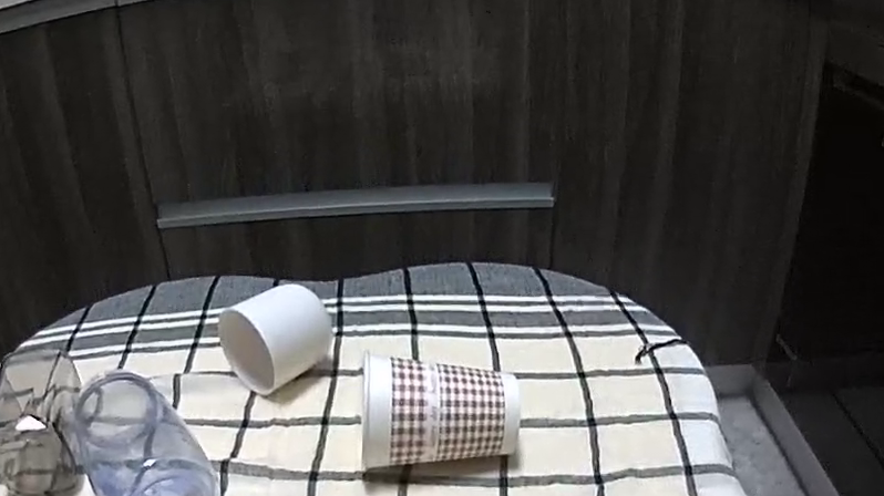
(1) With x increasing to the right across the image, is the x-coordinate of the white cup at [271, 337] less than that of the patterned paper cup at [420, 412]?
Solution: yes
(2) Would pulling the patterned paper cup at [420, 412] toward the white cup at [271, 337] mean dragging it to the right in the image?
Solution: no
